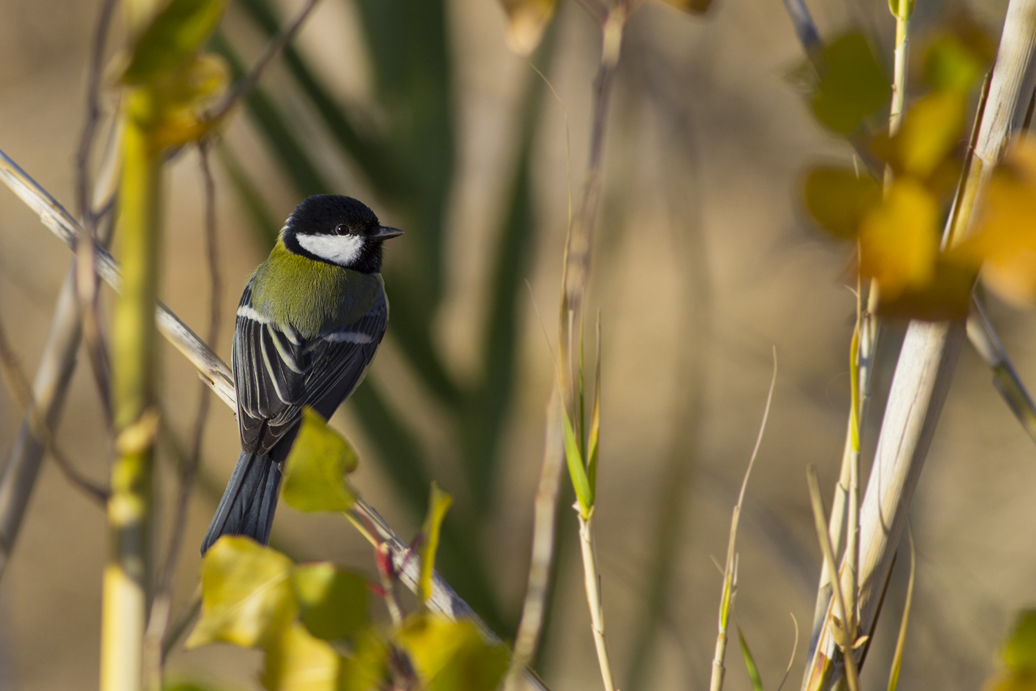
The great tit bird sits 39.4 cm from the camera.
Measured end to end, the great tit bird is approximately 12.7 cm.
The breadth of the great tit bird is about 4.5 cm.
